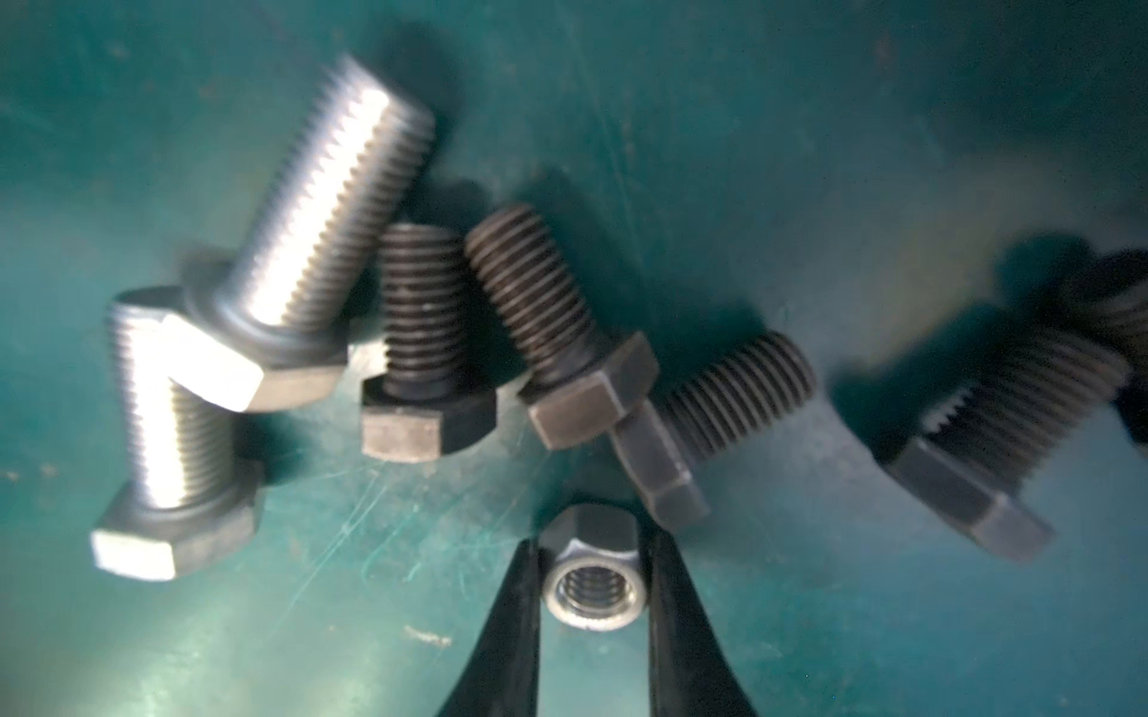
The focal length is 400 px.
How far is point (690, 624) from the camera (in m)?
0.064
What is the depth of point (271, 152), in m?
0.067
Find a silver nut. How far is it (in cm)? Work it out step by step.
Location: (592, 541)
Edge pixels: (546, 572), (642, 562)
Span in the image = √((642 − 546)² + (572 − 562)²) = 97 px
Actual span ≈ 2.0 cm
Distance from the camera = focal length × actual span / span in the image = 400 × 2.0 / 97 = 8.2 cm
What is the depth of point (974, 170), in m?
0.061
